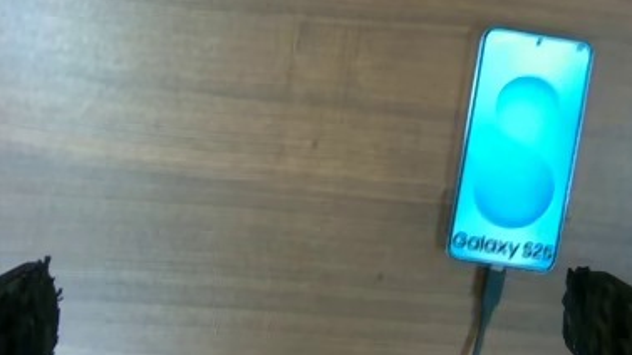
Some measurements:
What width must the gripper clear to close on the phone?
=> Probably around 7.0 centimeters.
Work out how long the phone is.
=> I make the phone about 14.4 centimeters.
